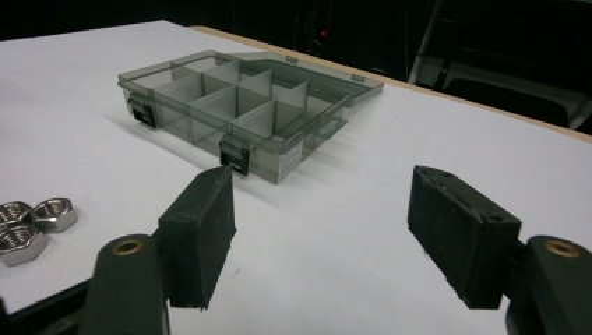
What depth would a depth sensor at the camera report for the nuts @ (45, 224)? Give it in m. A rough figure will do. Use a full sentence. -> Seen from the camera, the nuts @ (45, 224) lies at a depth of 0.19 meters.
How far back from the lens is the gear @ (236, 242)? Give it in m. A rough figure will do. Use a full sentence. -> No gear in view, so I can't say.
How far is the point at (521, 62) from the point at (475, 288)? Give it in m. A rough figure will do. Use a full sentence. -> The real-world distance between the point at (521, 62) and the point at (475, 288) is approximately 1.66 meters.
